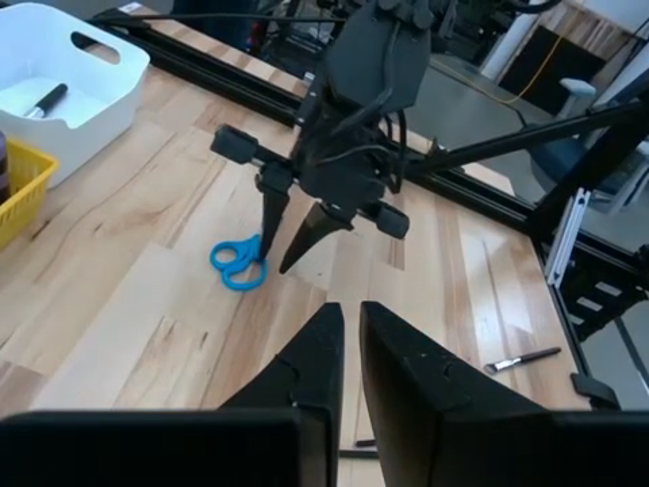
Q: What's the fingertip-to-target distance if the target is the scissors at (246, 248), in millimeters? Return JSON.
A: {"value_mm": 336}
